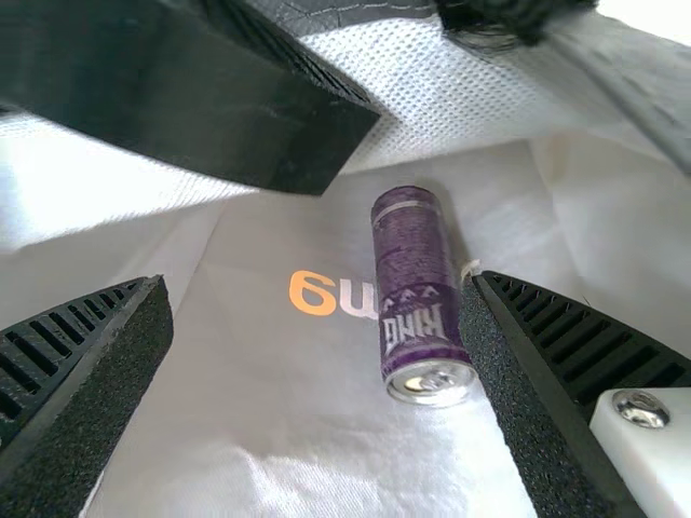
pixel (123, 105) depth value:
60 millimetres
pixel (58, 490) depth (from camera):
66 millimetres
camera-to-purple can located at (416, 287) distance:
257 millimetres
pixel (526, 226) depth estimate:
345 millimetres
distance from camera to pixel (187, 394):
215 millimetres
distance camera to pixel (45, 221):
122 millimetres
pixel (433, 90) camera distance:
88 millimetres
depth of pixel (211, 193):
108 millimetres
